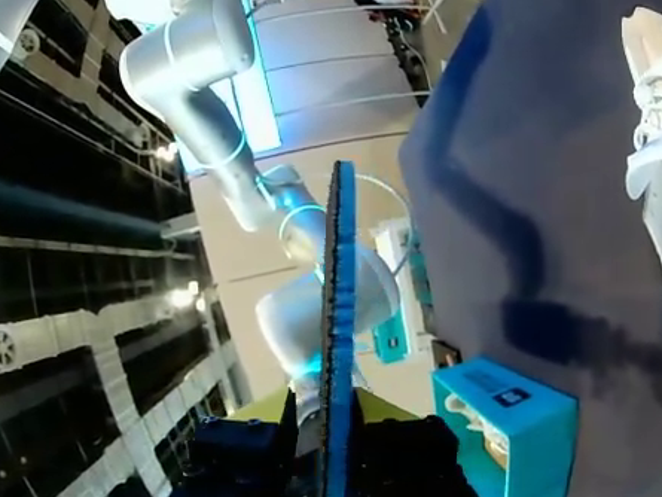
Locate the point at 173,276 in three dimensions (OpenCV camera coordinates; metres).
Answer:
(-3.264, 0.534, 5.931)

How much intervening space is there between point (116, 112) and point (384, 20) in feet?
16.622

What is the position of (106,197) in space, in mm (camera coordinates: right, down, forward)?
(-3768, -935, 4284)

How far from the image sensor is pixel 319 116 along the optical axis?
2.158 meters

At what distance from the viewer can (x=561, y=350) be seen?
0.378 meters

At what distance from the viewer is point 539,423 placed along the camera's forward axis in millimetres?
322

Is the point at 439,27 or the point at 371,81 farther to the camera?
the point at 371,81

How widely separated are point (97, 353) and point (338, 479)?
518.5 cm

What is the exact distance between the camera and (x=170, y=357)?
5339mm

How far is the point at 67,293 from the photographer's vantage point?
10.639 ft

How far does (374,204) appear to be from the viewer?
7.189ft

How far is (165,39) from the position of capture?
0.302 m

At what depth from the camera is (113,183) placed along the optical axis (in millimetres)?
4481

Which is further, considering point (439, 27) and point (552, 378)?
point (439, 27)

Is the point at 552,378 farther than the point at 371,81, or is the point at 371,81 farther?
the point at 371,81

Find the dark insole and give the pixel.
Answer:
(339,353)

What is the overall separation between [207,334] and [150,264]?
2135 mm

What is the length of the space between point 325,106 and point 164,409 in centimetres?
567.5
